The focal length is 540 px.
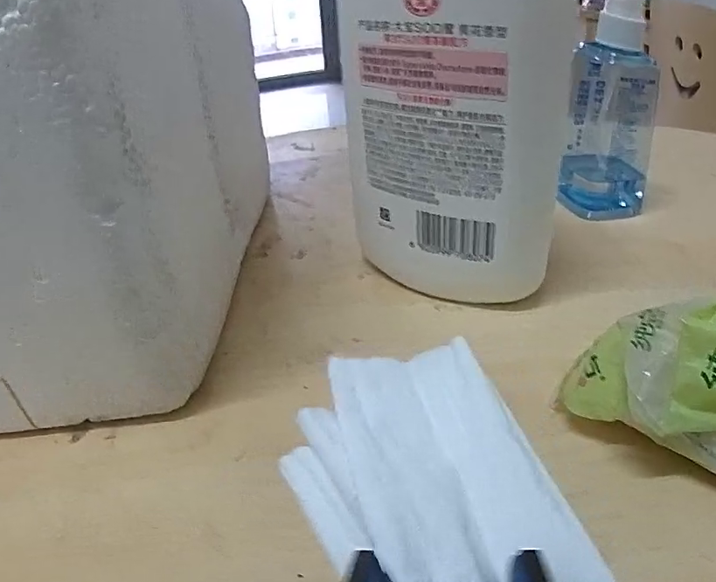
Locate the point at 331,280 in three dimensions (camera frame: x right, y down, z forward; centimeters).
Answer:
(-1.1, -0.4, 22.5)

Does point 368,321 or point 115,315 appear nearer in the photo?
point 115,315

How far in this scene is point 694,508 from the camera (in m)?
0.120

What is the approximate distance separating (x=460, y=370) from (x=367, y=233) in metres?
0.073

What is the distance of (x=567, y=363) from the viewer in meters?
0.172

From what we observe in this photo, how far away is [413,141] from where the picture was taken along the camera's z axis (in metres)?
0.171

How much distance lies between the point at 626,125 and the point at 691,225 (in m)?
0.069

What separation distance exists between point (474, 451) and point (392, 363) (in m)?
0.044

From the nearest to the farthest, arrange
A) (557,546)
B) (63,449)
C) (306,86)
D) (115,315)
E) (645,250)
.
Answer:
(557,546), (115,315), (63,449), (645,250), (306,86)

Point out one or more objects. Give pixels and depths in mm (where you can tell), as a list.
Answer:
- white lotion bottle [451,100]: 156 mm
- crumpled green tissue packet [713,405]: 112 mm
- white foam block [5,169]
- round wooden table [93,563]: 130 mm
- blue spray bottle [608,108]: 224 mm

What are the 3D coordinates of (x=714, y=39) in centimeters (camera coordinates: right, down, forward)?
(53.4, -45.5, 67.0)

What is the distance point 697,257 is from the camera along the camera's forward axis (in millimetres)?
223

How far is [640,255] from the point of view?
22.4 cm

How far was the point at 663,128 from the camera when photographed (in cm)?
37.5

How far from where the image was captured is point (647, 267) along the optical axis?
8.51 inches

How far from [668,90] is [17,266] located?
3.460 feet

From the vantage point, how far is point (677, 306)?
0.404 feet

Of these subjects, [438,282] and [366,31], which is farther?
[438,282]
